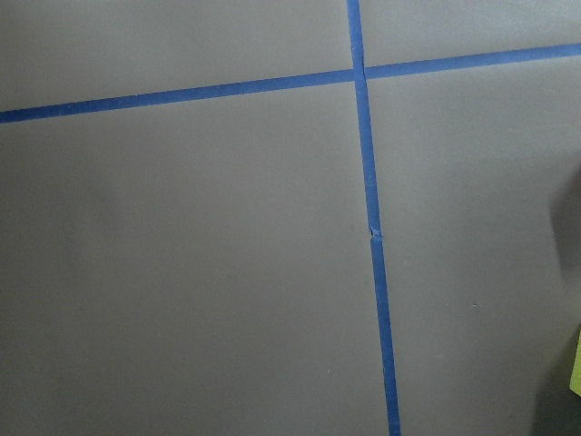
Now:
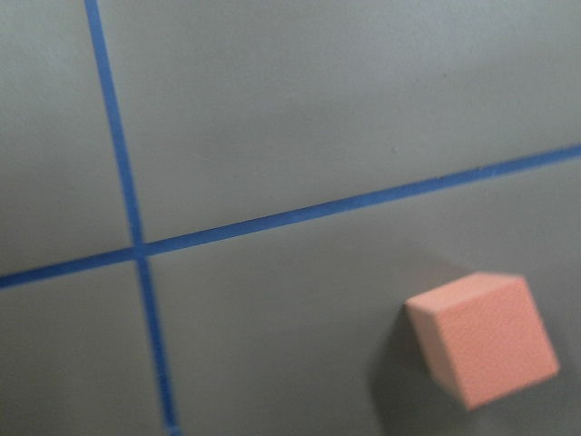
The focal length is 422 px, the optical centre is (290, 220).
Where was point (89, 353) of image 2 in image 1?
[305, 160]
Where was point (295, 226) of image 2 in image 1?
[503, 67]
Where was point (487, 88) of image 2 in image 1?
out of view
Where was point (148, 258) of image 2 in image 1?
[365, 81]
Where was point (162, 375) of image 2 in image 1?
[368, 186]
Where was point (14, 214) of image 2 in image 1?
[248, 28]
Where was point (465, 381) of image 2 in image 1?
out of view
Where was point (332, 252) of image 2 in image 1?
[534, 94]
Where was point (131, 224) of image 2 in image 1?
[353, 48]
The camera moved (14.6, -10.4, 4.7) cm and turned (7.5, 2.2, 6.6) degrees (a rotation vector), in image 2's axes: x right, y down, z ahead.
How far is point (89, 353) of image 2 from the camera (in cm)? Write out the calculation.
Same point in image 1: (305, 160)
Lens distortion: small
Without the rotation = (305, 160) rotated by (-7.5, -2.2, -6.6) degrees = (285, 215)
Parallax in x = 285 - 89 = 196 px
Pixels from centre = 285 - 290 = -5 px
Depth = (focal length * move right - pixels from centre * move ahead) / parallax = (422 * 14.6 - (-5) * 4.7) / 196 = (6161.2 - (-23.5)) / 196 = 6184.7 / 196 = 31.6 cm
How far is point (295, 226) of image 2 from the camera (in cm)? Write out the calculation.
Same point in image 1: (503, 67)
Lens distortion: small
Without the rotation = (503, 67) rotated by (-7.5, -2.2, -6.6) degrees = (460, 108)
Parallax in x = 460 - 295 = 165 px
Pixels from centre = 460 - 290 = 170 px
Depth = (focal length * move right - pixels from centre * move ahead) / parallax = (422 * 14.6 - 170 * 4.7) / 165 = (6161.2 - 799) / 165 = 5362.2 / 165 = 32.5 cm
